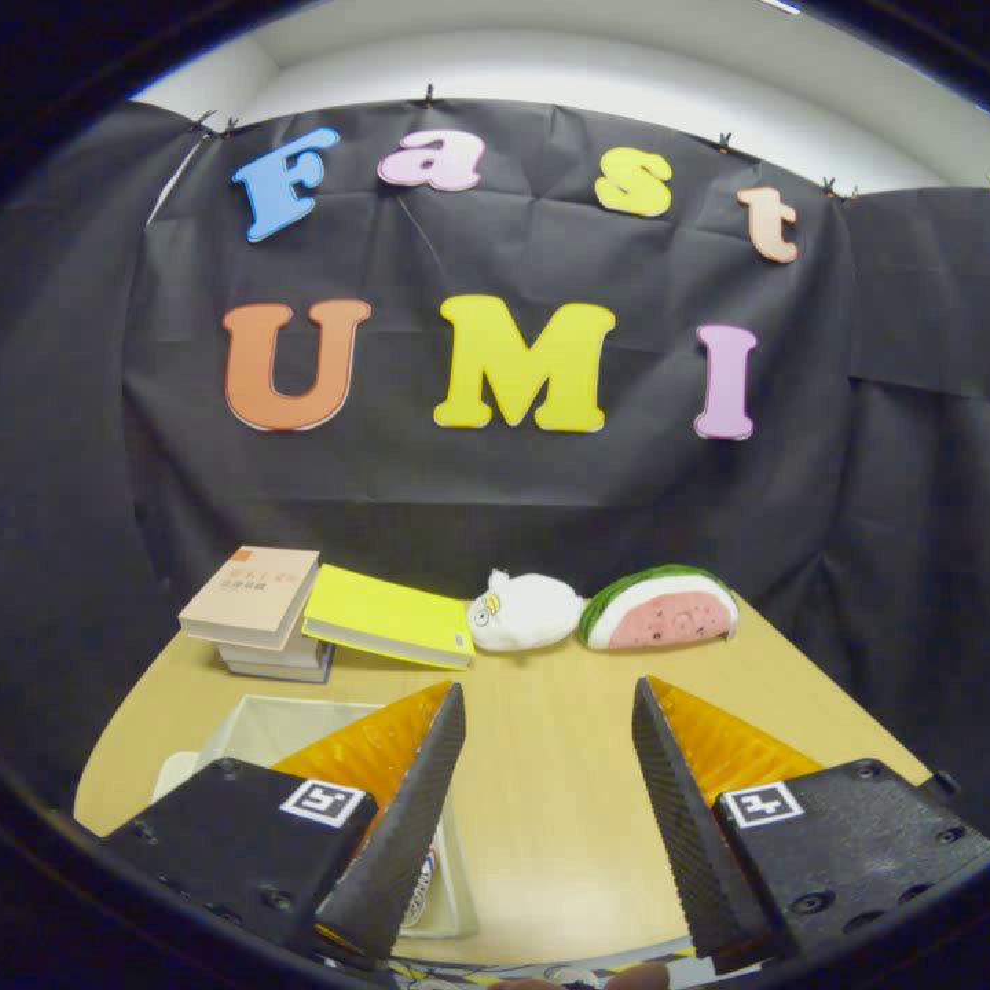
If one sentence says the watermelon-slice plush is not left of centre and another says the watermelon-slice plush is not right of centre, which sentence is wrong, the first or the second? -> The second
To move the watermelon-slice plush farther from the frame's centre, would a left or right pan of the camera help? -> Left
